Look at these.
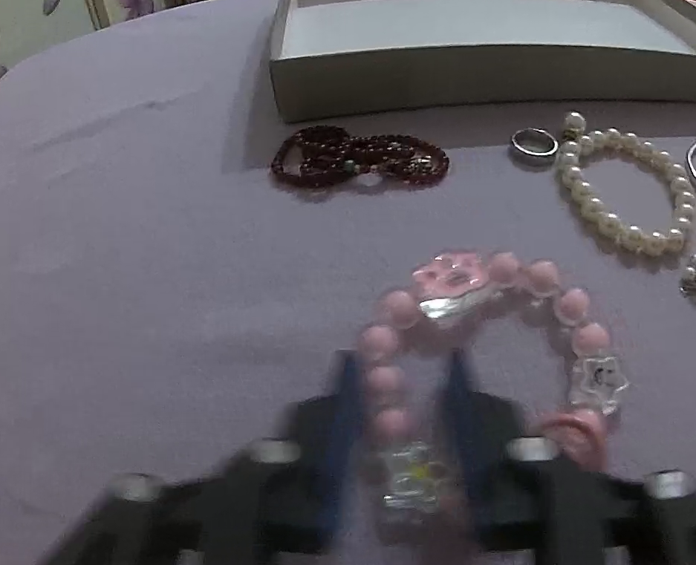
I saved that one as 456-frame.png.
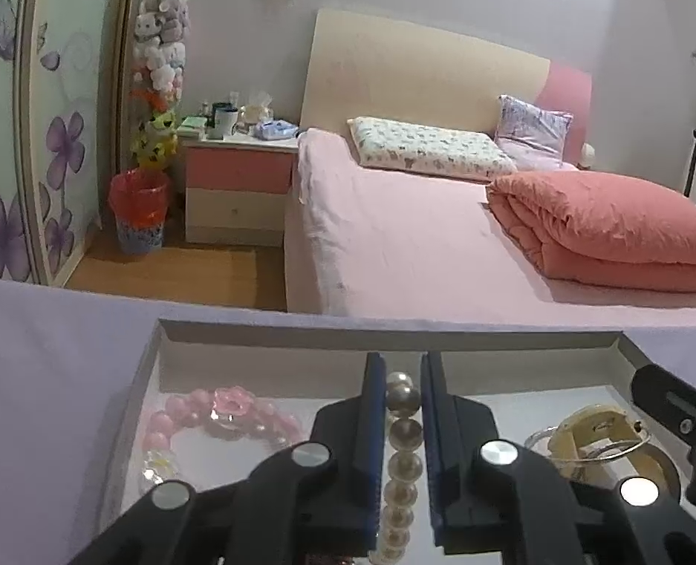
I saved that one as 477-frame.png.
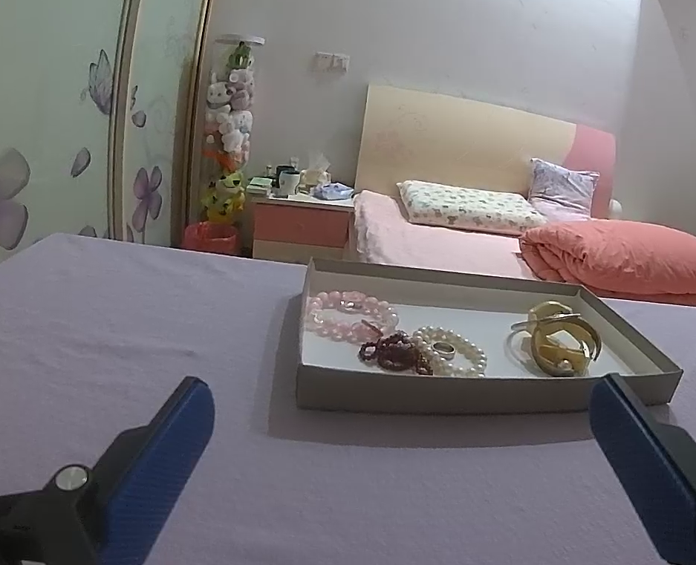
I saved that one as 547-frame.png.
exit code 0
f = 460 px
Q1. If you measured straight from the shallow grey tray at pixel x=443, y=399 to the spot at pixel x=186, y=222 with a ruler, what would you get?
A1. 226.3cm.

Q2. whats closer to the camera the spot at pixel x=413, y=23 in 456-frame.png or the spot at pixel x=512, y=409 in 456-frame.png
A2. The spot at pixel x=512, y=409 in 456-frame.png.

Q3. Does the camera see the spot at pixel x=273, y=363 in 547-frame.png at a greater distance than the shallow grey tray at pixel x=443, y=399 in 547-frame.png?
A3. Yes.

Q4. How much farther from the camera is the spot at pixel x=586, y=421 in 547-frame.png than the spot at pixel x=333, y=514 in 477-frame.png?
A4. 24.2cm.

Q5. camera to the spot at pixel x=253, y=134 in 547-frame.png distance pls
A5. 225.6cm.

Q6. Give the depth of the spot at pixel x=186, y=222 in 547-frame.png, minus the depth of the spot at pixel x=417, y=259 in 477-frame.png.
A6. 119.0cm.

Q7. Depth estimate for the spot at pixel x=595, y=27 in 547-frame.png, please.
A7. 204.5cm.

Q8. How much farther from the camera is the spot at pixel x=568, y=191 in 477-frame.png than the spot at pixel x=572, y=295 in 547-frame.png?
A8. 63.3cm.

